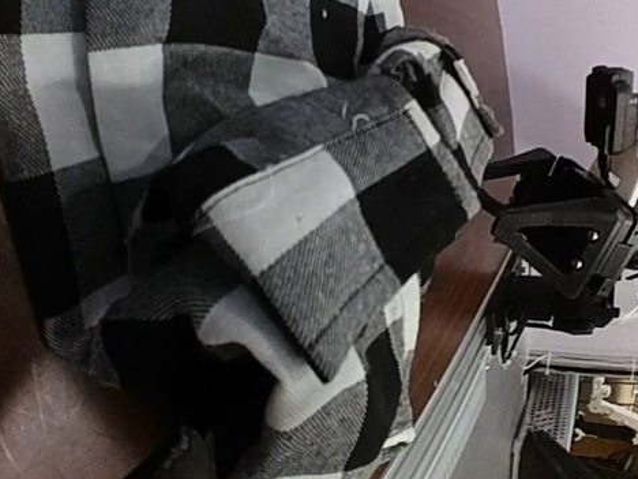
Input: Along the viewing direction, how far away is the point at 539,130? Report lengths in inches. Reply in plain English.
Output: From the lens, the point at 539,130 is about 26.1 in away.
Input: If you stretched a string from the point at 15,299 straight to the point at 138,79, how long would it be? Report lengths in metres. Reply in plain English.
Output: From the point at 15,299 to the point at 138,79 it is 0.069 m.
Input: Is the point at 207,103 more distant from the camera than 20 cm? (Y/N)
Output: N
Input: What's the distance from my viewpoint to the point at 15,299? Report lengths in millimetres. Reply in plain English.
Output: The camera sees the point at 15,299 at a depth of 106 mm.
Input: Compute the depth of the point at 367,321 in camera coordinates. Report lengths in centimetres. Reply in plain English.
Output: The point at 367,321 appears at a camera distance of 10.8 cm.
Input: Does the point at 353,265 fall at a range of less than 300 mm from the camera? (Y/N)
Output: Y
